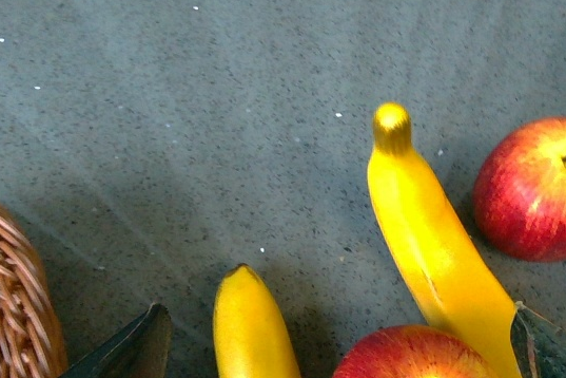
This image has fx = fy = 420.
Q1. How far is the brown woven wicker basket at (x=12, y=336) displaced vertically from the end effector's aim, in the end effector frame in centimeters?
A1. down by 4.9

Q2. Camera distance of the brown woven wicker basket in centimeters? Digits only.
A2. 16.5

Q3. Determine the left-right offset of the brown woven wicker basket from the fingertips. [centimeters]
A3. left by 12.2

